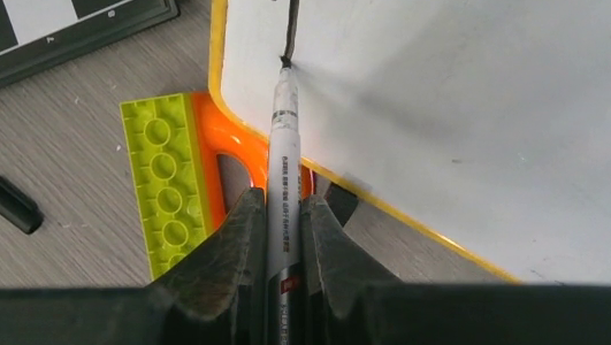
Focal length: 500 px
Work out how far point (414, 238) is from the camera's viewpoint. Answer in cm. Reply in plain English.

Estimated at 24.8 cm.

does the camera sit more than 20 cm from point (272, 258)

no

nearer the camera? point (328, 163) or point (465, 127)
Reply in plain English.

That would be point (465, 127).

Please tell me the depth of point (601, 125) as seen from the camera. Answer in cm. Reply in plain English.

13.1 cm, roughly.

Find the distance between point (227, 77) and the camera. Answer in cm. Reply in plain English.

The camera is 20.3 cm from point (227, 77).

